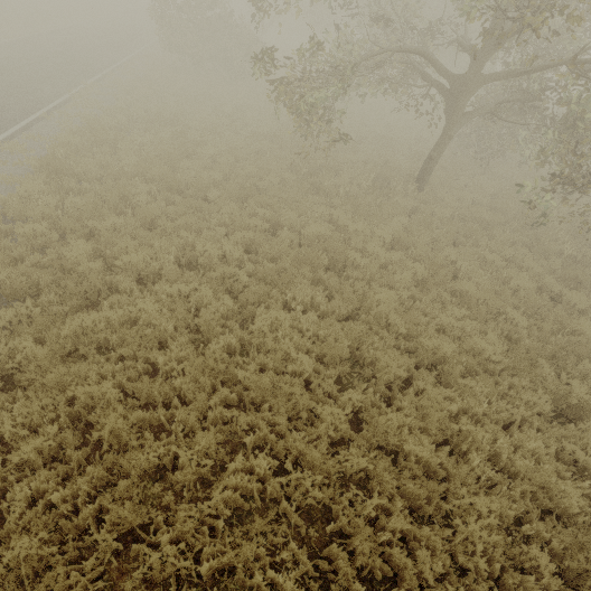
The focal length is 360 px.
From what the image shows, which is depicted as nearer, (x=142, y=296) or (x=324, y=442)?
(x=324, y=442)

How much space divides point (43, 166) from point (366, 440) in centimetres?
1144

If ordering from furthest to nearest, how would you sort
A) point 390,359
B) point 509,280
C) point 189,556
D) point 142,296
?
point 509,280
point 142,296
point 390,359
point 189,556

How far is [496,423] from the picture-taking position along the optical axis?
6.50 metres

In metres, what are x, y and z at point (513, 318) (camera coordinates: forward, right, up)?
(8.86, 5.12, -0.56)

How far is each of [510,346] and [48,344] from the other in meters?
8.70

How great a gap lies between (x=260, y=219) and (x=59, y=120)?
10075 millimetres

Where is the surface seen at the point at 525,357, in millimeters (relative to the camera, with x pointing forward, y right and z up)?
(7321, 4476, -1229)

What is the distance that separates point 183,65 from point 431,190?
62.1 feet

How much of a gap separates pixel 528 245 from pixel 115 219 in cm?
1236

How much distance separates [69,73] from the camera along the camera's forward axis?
18.3 m

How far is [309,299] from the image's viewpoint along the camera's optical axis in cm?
784

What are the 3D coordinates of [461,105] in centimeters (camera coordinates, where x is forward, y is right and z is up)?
(1197, 523, 601)

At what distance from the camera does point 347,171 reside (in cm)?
1359

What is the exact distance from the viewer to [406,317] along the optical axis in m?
7.57

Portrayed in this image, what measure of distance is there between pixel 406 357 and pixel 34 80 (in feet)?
67.3

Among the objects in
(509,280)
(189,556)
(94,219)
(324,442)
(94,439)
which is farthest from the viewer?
(509,280)

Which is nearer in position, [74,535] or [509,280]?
[74,535]

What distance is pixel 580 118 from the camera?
10085 millimetres

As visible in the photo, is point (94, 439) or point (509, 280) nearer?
point (94, 439)

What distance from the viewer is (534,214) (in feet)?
43.4

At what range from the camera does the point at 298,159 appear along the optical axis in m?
13.7

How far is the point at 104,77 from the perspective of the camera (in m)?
19.3
